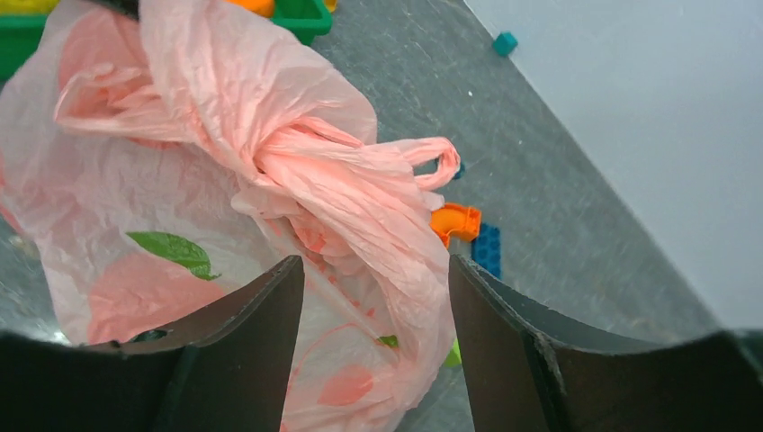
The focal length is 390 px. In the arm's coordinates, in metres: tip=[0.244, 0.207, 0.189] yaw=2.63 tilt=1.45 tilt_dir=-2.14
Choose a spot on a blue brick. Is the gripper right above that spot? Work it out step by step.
Blue brick: at (486, 245)
Going straight down, the gripper lands at: (324, 311)
Error right in the image ≈ 0.199 m
Error up in the image ≈ 0.126 m
Image right, in the arm's axes = (cos(yaw), sin(yaw)) = (cos(2.63), sin(2.63)) = (-0.872, 0.490)
Image up, in the arm's axes = (-sin(yaw), cos(yaw)) = (-0.490, -0.872)
Move = error right × image right + error up × image up = 0.199 × (-0.872, 0.490) + 0.126 × (-0.490, -0.872) = (-0.235, -0.012) m
Goal = tip + move = (0.244, 0.207) + (-0.235, -0.012) = (0.009, 0.195) m
Length of the move = √((-0.235)² + (-0.012)²) = 0.235 m
Lined up (within 0.02 m)? 0.235 ≥ 0.02, so no
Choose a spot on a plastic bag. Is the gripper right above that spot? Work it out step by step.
Plastic bag: at (197, 164)
Going straight down, the gripper lands at: (324, 311)
Error right in the image ≈ -0.080 m
Error up in the image ≈ 0.080 m
Image right, in the arm's axes = (cos(yaw), sin(yaw)) = (cos(2.63), sin(2.63)) = (-0.872, 0.490)
Image up, in the arm's axes = (-sin(yaw), cos(yaw)) = (-0.490, -0.872)
Move = error right × image right + error up × image up = -0.080 × (-0.872, 0.490) + 0.080 × (-0.490, -0.872) = (0.031, -0.109) m
Goal = tip + move = (0.244, 0.207) + (0.031, -0.109) = (0.275, 0.098) m
Length of the move = √(0.031² + (-0.109)²) = 0.113 m
Lined up (within 0.02 m)? 0.113 ≥ 0.02, so no
